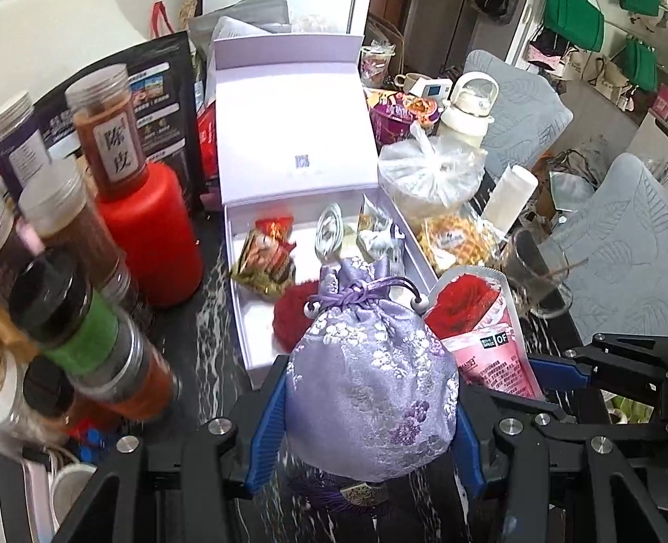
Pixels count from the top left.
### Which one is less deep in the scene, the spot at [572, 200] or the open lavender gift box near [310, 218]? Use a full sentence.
When the spot at [572, 200] and the open lavender gift box near [310, 218] are compared by distance to the camera, the closer is the open lavender gift box near [310, 218].

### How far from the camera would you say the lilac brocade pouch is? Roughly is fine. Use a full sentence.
The photo places the lilac brocade pouch at a depth of 86 mm.

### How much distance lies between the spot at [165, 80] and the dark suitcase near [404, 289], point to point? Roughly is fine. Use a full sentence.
I don't see a dark suitcase.

